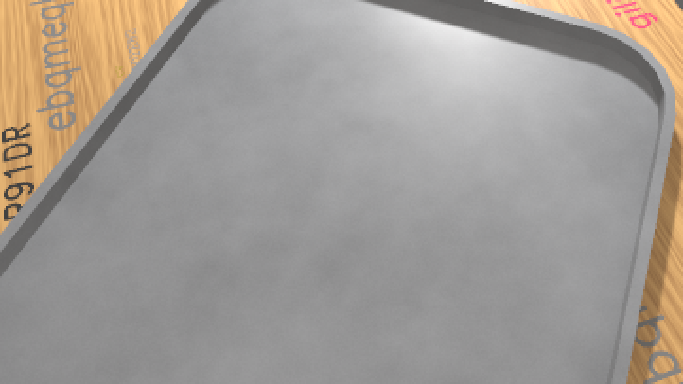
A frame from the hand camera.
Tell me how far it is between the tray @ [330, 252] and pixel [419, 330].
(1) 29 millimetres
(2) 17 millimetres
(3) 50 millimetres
3
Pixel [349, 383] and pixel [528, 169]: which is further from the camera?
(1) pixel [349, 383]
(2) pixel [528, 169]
2
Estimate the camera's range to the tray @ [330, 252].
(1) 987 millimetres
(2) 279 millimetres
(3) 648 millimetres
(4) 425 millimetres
2
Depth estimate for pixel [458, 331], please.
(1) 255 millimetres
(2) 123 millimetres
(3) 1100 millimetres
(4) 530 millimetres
1
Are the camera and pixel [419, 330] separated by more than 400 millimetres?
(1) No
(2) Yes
1
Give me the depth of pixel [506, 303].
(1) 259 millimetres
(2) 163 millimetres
1
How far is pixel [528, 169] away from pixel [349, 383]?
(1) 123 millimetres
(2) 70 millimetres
1
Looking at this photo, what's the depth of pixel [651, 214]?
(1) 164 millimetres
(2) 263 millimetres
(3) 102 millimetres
2
